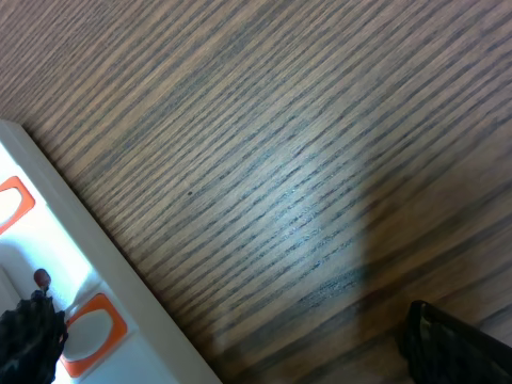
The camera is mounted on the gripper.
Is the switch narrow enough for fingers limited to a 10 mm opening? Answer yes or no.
no
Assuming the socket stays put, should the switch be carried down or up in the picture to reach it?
up
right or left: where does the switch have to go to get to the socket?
left
